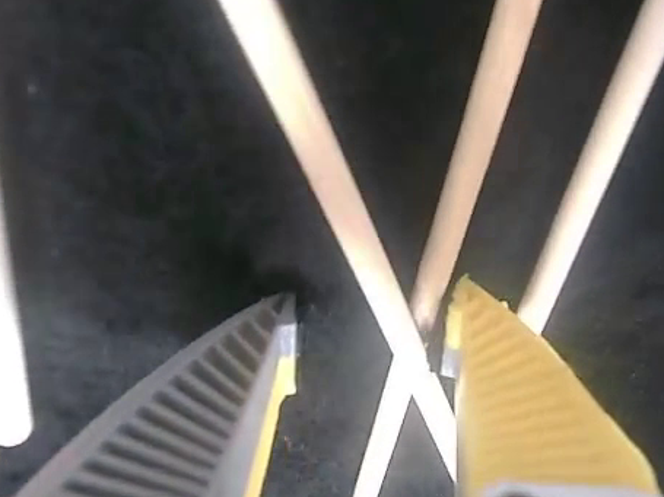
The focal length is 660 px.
Taking depth into account, what's the distance between pixel x=317, y=462 and pixel x=457, y=166?
Roughly 8.8 cm.
What's the camera depth reading for pixel x=200, y=188?
About 11.2 cm.
Which one is closer up, pixel x=94, y=41 or pixel x=317, y=462?
Pixel x=94, y=41 is nearer the lens.
Which is nearer to the camera, would you say: pixel x=615, y=414 or pixel x=457, y=166?
Pixel x=457, y=166 is in front.
Is the separation between pixel x=612, y=435 and the camera under 21 cm?
yes
Length of the straight line joining pixel x=98, y=341 and pixel x=94, y=41?
My estimate is 6.0 cm.
does pixel x=98, y=341 exceed 20 cm in distance from the camera
no
